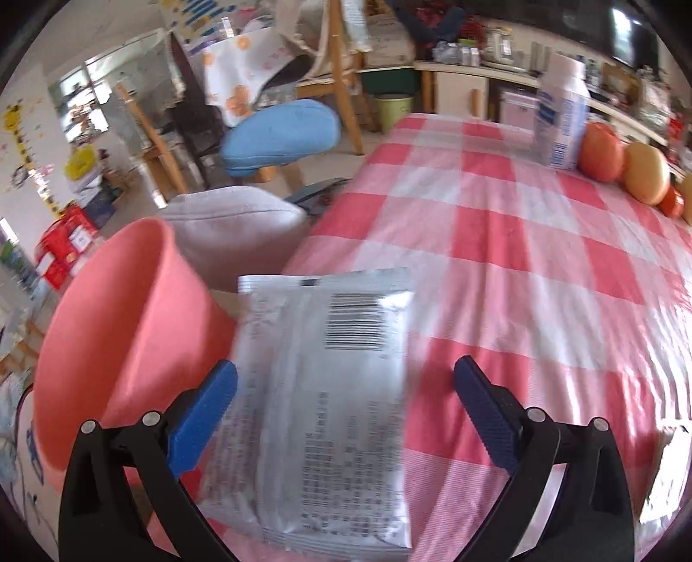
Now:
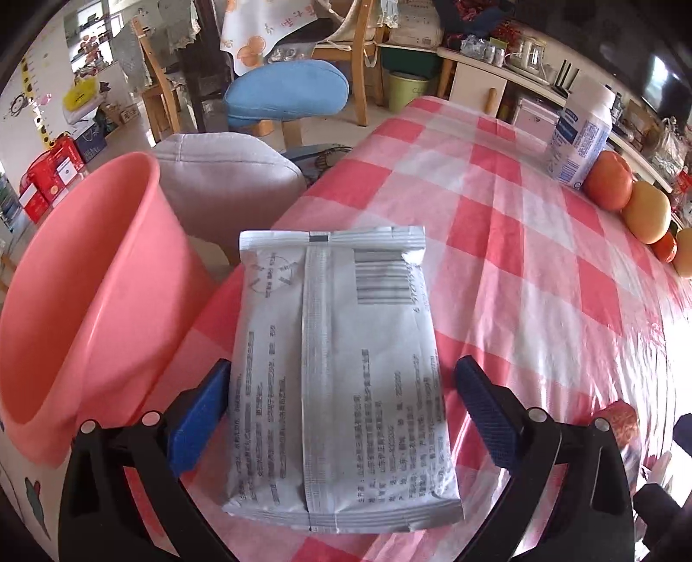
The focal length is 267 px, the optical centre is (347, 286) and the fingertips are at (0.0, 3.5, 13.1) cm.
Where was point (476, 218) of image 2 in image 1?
[476, 225]
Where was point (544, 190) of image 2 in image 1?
[539, 180]
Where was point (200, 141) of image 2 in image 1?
[203, 199]
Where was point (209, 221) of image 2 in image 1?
[226, 271]
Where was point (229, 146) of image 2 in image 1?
[232, 200]
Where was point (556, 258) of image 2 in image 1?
[562, 245]
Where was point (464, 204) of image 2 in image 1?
[462, 213]
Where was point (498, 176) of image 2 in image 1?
[491, 177]
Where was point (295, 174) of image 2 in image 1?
[298, 215]
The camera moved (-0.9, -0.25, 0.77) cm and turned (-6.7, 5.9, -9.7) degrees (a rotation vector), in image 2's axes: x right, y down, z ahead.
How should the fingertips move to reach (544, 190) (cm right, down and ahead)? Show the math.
Same point in image 1: (539, 180)
Lens distortion: significant, but it mostly cancels in the depth
Corrected for the turn = (539, 180) rotated by (6.7, -5.9, 9.7) degrees = (524, 183)
Disparity in x = 524 - 544 = -20 px
Pixels from centre = 524 - 347 = 177 px
Depth = (focal length · move right - pixels from centre · move ahead) / disparity = (267 · (-0.9) - 177 · 0.77) / (-20) = (-240.3 - 136.29) / (-20) = -376.59 / (-20) = 18.8 cm
Right of the camera ≈ 18.5 cm
Down from the camera ≈ -8.9 cm
From the fingertips = (right, down, depth) - fingertips = (18.5, -8.9, 18.8) - (0.0, 3.5, 13.1) = (18.5, -12.4, 5.7) cm
Is that point where the fingertips would close? no
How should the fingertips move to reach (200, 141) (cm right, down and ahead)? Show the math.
Same point in image 1: (203, 199)
Lens distortion: too large to triangulate
Depth ≈ 20.5 cm
Right of the camera ≈ -14.6 cm
Down from the camera ≈ -14.3 cm
From the fingertips = (right, down, depth) - fingertips = (-14.6, -14.3, 20.5) - (0.0, 3.5, 13.1) = (-14.6, -17.8, 7.4) cm
Is that point where the fingertips would close? no
